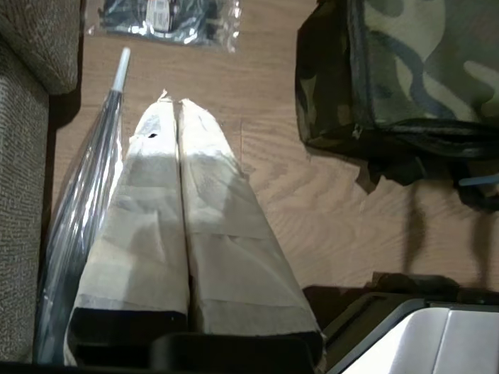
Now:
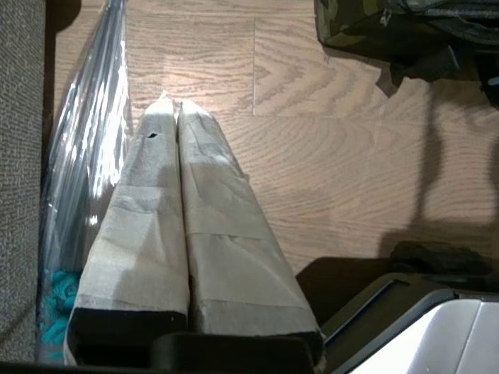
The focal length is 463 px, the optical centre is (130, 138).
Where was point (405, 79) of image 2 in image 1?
[382, 178]
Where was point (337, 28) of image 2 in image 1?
[317, 132]
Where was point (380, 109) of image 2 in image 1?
[360, 205]
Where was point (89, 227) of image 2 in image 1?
hidden
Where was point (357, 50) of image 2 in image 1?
[336, 150]
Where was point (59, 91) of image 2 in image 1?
[58, 184]
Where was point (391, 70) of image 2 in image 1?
[369, 169]
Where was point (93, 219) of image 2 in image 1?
hidden
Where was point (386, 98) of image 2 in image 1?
[366, 195]
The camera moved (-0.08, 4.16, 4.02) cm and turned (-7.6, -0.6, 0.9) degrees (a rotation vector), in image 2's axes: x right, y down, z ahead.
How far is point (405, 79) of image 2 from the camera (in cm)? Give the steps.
In image 1: (382, 178)
Lens distortion: small
Corrected for the turn = (382, 178) rotated by (7.6, 0.6, -0.9) degrees = (388, 113)
Shift in y = 113 - 79 = 34 px
Pixels from centre = 113 - 138 = -25 px
Depth = (focal length × move down - pixels from centre × move ahead) / shift = (463 × 4.16 - (-25) × 4.02) / 34 = (1926.08 - (-100.5)) / 34 = 2026.58 / 34 = 59.6 cm
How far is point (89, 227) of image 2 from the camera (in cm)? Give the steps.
In image 1: hidden, so can't triangulate
Depth by eye ≈ 53.9 cm
